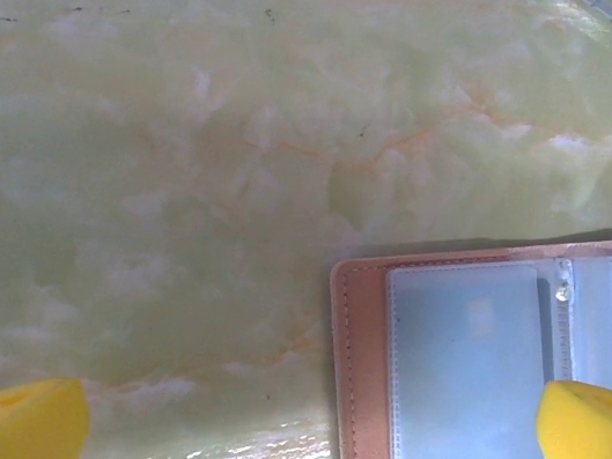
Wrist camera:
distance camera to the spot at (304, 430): 0.128 m
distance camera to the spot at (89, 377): 0.114 m
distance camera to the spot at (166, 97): 0.121 m
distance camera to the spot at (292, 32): 0.131 m
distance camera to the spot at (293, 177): 0.130 m
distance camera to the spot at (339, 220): 0.133 m
